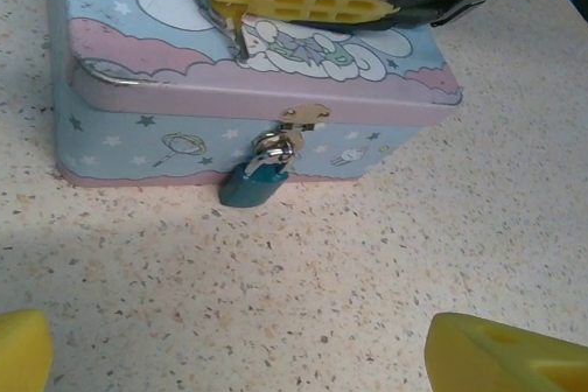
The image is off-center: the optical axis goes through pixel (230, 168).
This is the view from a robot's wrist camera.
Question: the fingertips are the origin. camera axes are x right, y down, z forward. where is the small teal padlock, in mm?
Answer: (10, -29, 105)

